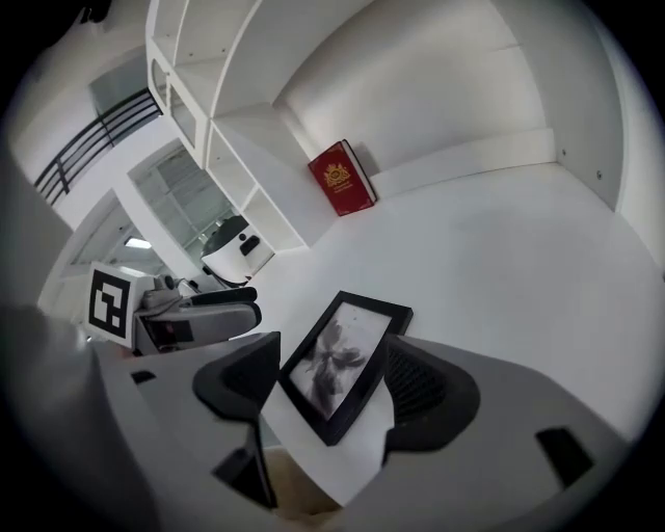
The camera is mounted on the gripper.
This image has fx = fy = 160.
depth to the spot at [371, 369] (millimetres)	130
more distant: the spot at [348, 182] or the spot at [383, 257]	spot at [348, 182]
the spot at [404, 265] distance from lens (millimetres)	222
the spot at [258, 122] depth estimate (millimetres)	369
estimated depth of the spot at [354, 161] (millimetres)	413
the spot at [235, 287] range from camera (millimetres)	1010
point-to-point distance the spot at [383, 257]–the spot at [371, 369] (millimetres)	180
